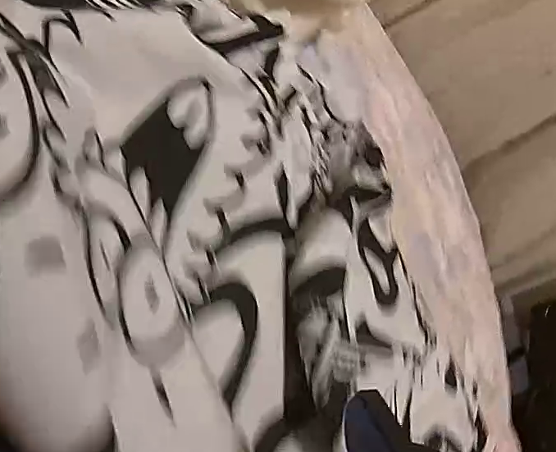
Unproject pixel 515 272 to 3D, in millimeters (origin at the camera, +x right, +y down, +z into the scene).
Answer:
(812, 145, 1584)

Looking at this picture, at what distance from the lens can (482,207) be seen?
155.9cm

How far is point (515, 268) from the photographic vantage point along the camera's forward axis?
157.6cm

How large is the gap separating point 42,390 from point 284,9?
0.31 m

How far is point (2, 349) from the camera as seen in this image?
0.07m

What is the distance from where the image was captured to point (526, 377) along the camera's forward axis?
138.3 centimetres

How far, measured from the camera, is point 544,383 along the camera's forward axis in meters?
1.33

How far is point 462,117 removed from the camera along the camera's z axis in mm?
1481

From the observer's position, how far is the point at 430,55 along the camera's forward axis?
55.30 inches

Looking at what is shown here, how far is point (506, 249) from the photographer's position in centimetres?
156.7

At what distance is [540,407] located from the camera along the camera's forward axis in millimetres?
1278

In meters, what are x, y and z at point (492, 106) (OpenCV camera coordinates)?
(0.666, -0.368, 1.430)

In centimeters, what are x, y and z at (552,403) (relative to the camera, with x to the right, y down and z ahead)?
(82.6, 49.4, 126.7)
